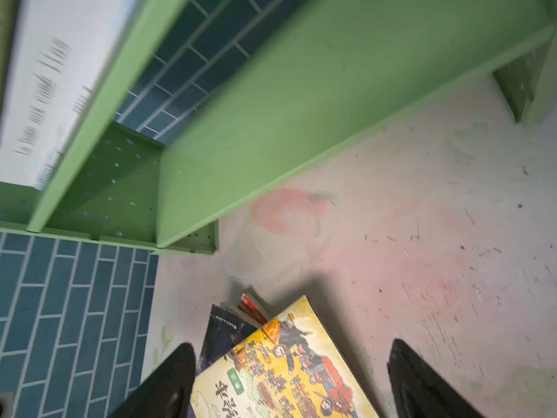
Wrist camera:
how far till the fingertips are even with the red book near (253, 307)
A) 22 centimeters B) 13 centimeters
A
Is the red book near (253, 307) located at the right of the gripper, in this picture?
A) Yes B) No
B
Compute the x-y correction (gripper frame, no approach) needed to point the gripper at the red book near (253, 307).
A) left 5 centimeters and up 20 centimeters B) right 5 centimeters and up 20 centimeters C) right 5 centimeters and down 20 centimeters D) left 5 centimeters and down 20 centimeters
D
